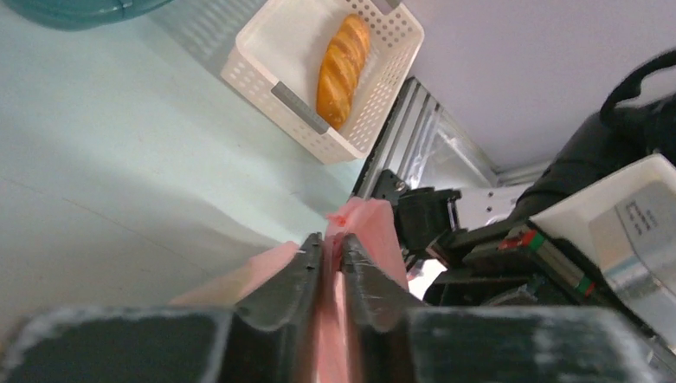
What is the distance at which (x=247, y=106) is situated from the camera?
490 millimetres

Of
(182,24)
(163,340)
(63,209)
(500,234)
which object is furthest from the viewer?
(182,24)

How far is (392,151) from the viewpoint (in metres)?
0.64

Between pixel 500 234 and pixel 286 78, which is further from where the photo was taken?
pixel 286 78

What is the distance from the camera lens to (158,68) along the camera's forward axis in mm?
430

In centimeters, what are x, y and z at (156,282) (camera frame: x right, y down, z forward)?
(-18.9, 9.4, 38.3)

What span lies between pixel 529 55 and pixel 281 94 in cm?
41.6

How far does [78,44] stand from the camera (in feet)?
1.26

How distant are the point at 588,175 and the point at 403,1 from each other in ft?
1.67

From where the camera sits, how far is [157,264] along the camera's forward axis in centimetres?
38.7

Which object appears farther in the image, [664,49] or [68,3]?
[664,49]

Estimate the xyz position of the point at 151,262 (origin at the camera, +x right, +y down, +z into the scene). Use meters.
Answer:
(-0.194, 0.073, 0.385)

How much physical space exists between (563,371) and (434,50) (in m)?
0.69

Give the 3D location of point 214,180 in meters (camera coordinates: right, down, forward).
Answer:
(-0.148, -0.013, 0.443)

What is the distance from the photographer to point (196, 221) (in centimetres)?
42.0

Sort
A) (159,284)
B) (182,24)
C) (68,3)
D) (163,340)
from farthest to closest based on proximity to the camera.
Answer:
(182,24)
(159,284)
(68,3)
(163,340)

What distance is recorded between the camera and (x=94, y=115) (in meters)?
0.38

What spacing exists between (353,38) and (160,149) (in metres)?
0.34

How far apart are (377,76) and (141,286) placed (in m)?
0.47

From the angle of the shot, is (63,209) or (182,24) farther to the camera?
(182,24)

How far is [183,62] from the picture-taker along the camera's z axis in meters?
0.45

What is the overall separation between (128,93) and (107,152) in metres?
0.07

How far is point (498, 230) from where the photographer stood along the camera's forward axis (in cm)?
17.0
